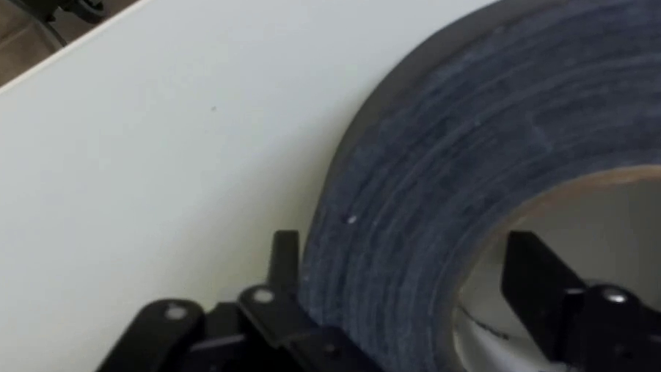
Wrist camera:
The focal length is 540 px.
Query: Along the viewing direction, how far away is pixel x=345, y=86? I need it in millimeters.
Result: roughly 163 millimeters
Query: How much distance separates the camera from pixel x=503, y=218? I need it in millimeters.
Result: roughly 122 millimeters
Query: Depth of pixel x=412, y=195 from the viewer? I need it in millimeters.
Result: roughly 121 millimeters
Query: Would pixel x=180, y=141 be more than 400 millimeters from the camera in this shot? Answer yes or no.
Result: no
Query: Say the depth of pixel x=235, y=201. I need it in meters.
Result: roughly 0.179 meters
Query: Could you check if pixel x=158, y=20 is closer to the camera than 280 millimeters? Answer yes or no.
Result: yes
